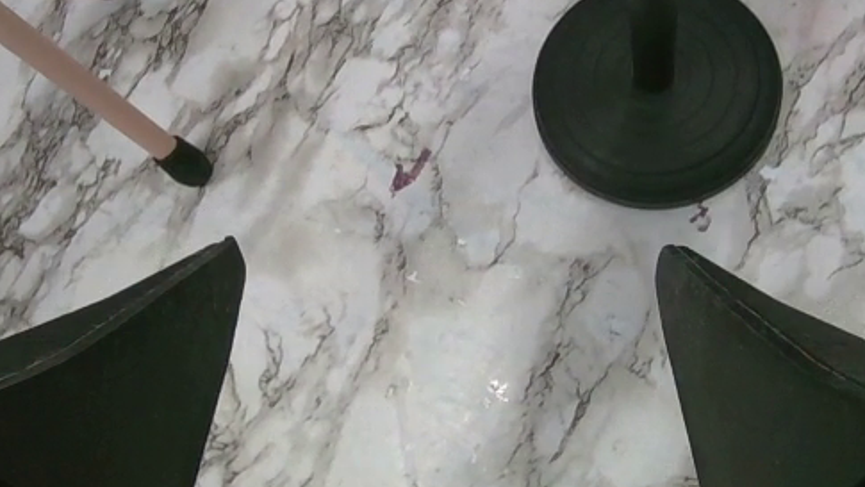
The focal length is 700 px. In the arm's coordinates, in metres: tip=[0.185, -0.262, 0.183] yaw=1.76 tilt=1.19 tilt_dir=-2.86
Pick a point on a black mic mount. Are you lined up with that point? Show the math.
Black mic mount: at (659, 79)
Where the gripper would land, going straight down: (557, 328)
Offset right in the image ~ 0.051 m
Offset up in the image ~ 0.097 m
Image right, in the arm's axes = (cos(yaw), sin(yaw)) = (cos(1.76), sin(1.76)) = (-0.188, 0.982)
Image up, in the arm's axes = (-sin(yaw), cos(yaw)) = (-0.982, -0.188)
Move = offset right * image right + offset up * image up = 0.051 * (-0.188, 0.982) + 0.097 * (-0.982, -0.188) = (-0.105, 0.032) m
Goal = tip + move = (0.185, -0.262) + (-0.105, 0.032) = (0.080, -0.230) m
Distance to move = sqrt((-0.105)**2 + 0.032**2) = 0.110 m
Lined up (within 0.02 m)? 0.110 >= 0.02, so no
